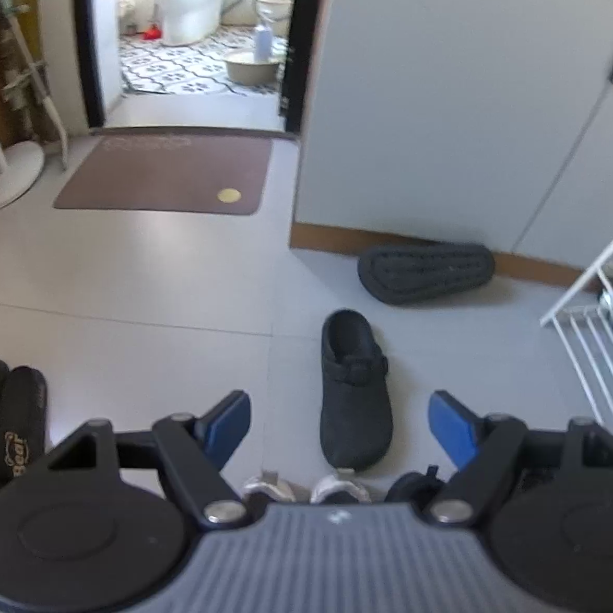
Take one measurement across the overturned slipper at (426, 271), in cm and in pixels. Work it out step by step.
Physical size ≈ 12.4 cm
Endpoints: (423, 241), (430, 302)
Size in pixels = √((430 − 423)² + (302 − 241)²) = 61 px
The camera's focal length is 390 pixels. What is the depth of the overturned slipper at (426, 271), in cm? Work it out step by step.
Distance from the camera = focal length × physical size / size in pixels = 390 × 12.4 / 61 = 79.3 cm
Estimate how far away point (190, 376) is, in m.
0.619
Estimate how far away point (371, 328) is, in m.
0.746
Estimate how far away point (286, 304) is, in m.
0.743
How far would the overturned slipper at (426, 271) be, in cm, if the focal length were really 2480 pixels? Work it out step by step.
Distance from the camera = focal length × physical size / size in pixels = 2480 × 12.4 / 61 = 504.1 cm
